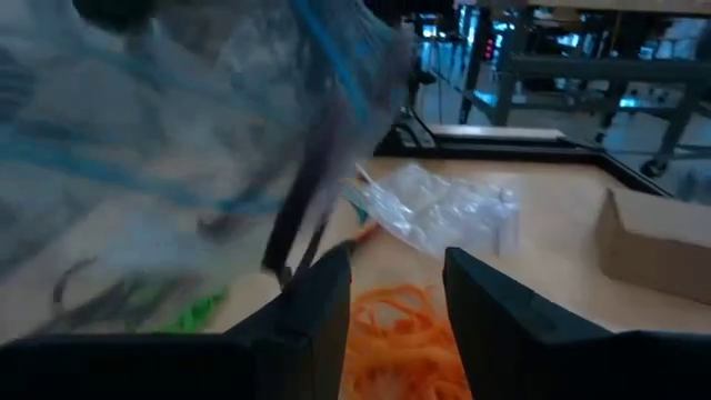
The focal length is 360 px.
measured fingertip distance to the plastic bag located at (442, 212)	344 millimeters.
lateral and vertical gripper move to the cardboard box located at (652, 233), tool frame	Right: 259 millimeters, down: 87 millimeters.
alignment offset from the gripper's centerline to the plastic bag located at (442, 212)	Right: 91 millimeters, down: 111 millimeters.
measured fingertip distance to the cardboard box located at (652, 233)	339 millimeters.
